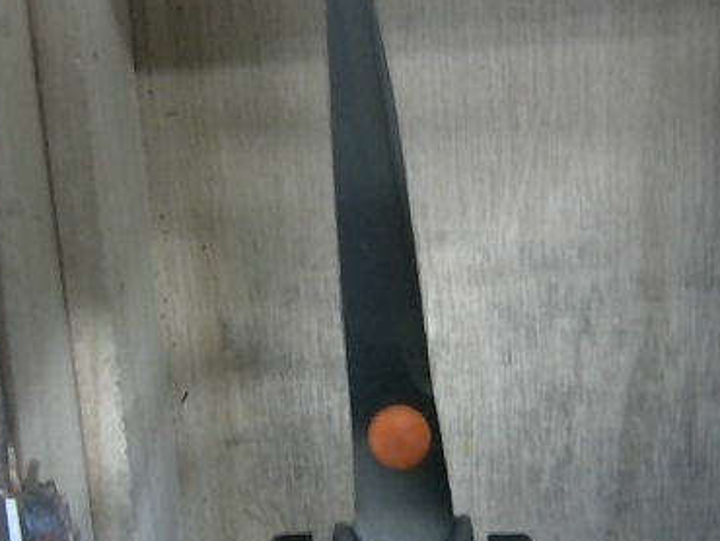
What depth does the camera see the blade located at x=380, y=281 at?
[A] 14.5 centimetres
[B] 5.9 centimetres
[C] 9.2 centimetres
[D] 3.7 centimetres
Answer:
A
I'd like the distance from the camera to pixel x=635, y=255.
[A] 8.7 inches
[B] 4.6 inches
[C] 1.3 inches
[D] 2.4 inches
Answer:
A
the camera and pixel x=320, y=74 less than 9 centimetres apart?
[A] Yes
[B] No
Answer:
B
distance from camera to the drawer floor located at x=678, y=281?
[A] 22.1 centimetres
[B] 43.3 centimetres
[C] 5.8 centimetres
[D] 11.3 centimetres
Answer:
A
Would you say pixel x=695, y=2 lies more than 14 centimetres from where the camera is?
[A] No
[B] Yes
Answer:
B
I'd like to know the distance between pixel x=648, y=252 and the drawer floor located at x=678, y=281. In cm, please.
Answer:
1.0 centimetres
